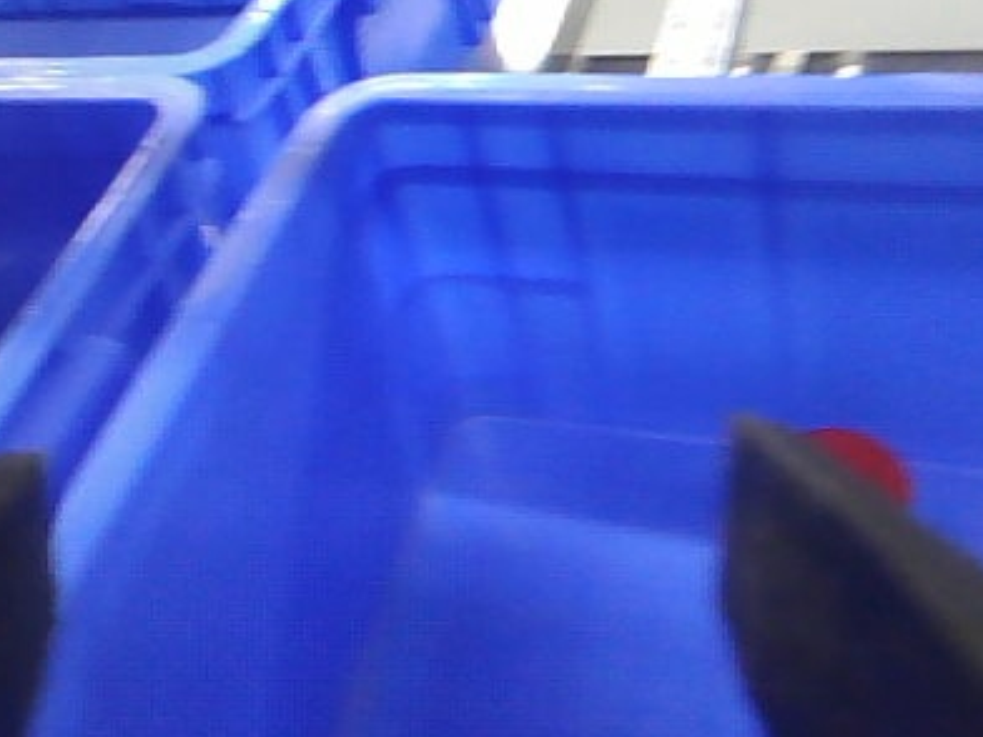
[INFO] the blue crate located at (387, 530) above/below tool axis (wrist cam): 0.191 m down
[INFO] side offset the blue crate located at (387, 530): 0.006 m right
